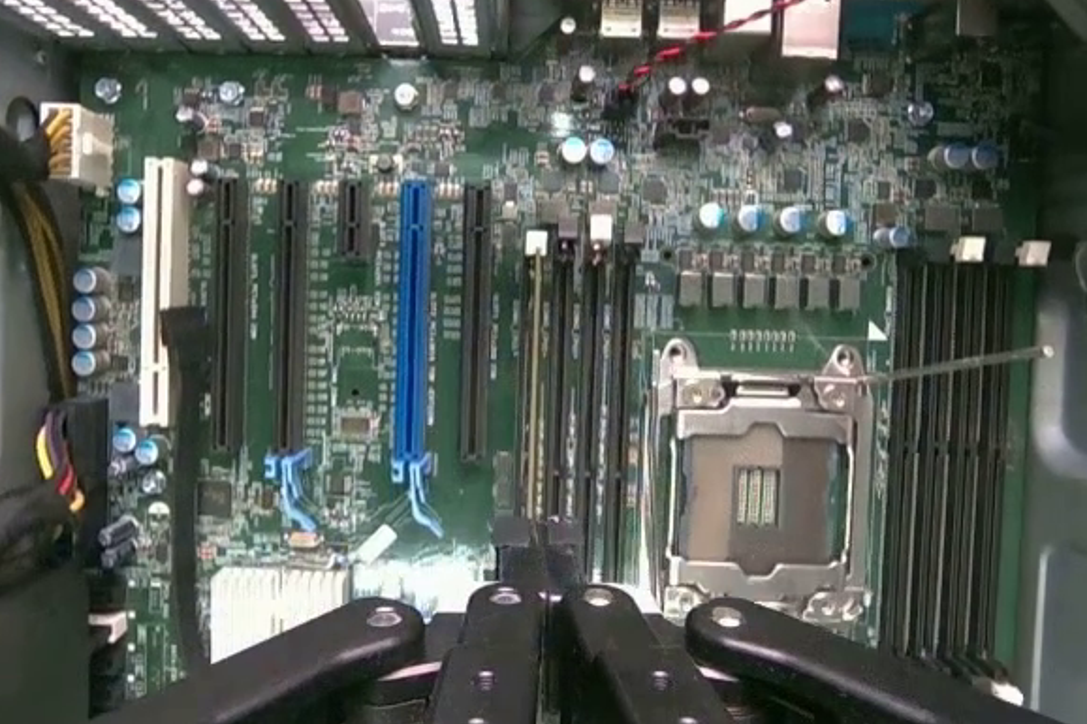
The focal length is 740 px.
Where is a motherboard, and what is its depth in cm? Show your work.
Location: (546, 284)
Edge pixels: (82, 376), (1025, 335)
Apparent size = sqrt((1025 - 82)**2 + (376 - 335)**2) = 944 px
True size ~ 31.9 cm
Distance from the camera = focal length * true size / apparent size = 740 * 31.9 / 944 = 25.0 cm
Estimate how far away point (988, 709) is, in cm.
8.1
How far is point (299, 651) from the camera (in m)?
0.091
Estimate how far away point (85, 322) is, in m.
0.244
